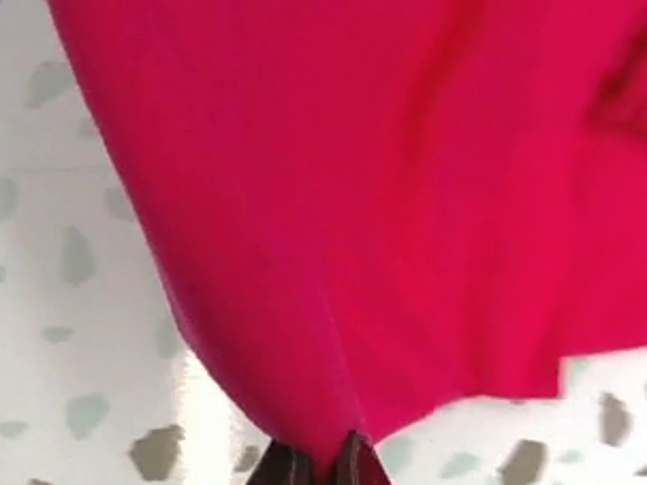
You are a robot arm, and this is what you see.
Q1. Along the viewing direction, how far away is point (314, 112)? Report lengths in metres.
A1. Around 0.244 metres

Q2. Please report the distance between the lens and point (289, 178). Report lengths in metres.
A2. Around 0.242 metres

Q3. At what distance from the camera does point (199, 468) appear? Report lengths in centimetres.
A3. Around 25.9 centimetres

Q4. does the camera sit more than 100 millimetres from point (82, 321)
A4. Yes

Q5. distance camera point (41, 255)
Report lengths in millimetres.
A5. Around 240 millimetres

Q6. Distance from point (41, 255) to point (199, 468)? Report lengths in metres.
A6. Around 0.081 metres

